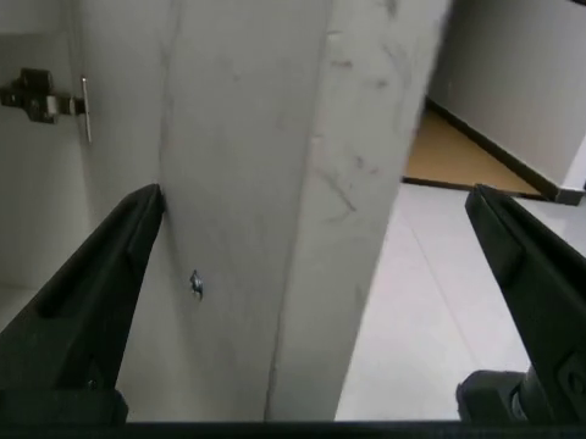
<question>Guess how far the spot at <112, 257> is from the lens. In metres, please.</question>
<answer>About 0.095 m</answer>
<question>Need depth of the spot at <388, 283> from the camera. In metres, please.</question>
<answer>About 1.187 m</answer>
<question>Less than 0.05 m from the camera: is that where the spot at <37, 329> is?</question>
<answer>No</answer>
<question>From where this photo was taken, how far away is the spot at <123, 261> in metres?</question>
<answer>About 0.099 m</answer>
